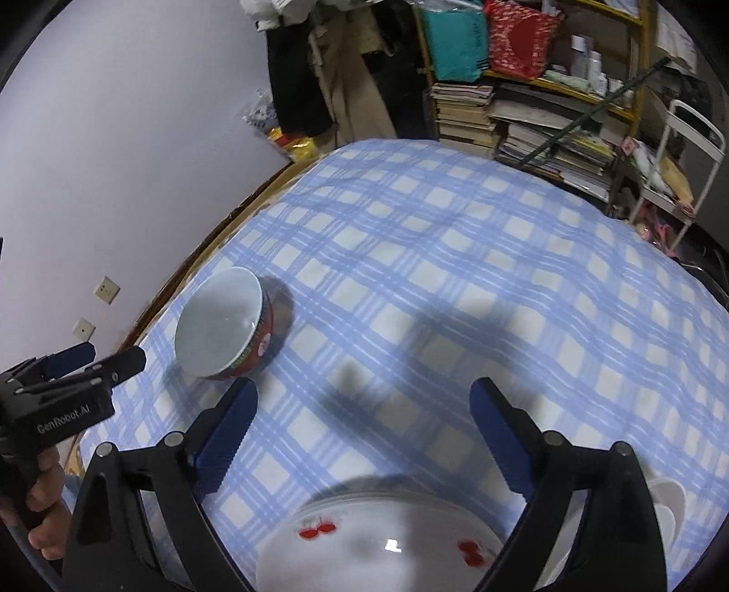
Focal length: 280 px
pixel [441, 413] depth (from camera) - 19.2 cm
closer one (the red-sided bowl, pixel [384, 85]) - The red-sided bowl
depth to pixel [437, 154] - 37.0 cm
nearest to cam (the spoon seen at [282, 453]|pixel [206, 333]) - Not visible
